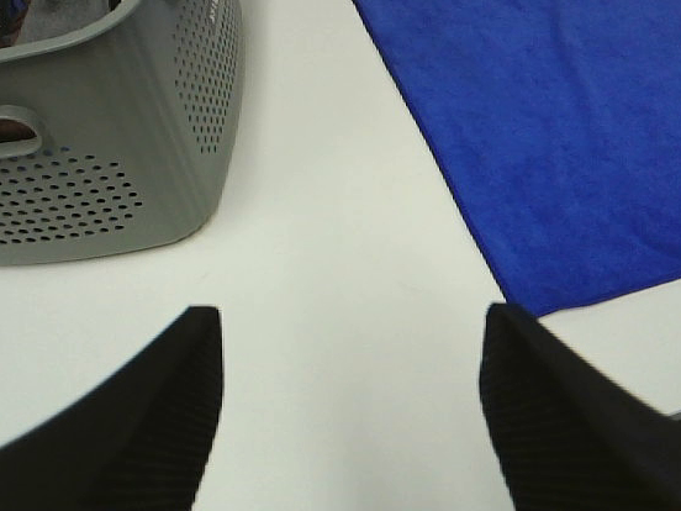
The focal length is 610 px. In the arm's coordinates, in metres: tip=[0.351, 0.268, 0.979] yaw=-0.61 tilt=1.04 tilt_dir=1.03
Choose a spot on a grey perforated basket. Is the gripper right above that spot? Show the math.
Grey perforated basket: pixel (128, 98)
Going straight down, the gripper lands: below the picture
Offset right in the picture: about -0.136 m
Offset up in the picture: about 0.203 m
Picture right, in the arm's axes = (cos(yaw), sin(yaw)) = (cos(-0.61), sin(-0.61)) = (0.820, -0.573)
Picture up, in the arm's axes = (-sin(yaw), cos(yaw)) = (0.573, 0.820)
Move = offset right * picture right + offset up * picture up = -0.136 * (0.820, -0.573) + 0.203 * (0.573, 0.820) = (0.005, 0.244) m
Target = tip + move = (0.351, 0.268) + (0.005, 0.244) = (0.356, 0.512) m
Length of the move = sqrt(0.005^2 + 0.244^2) = 0.244 m
Lined up (within 0.02 m)? 0.244 >= 0.02, so no
